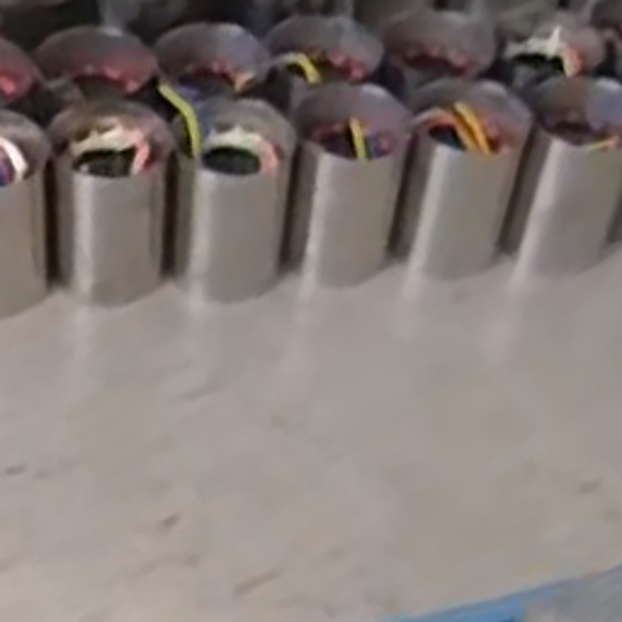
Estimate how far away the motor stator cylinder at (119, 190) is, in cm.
117.1
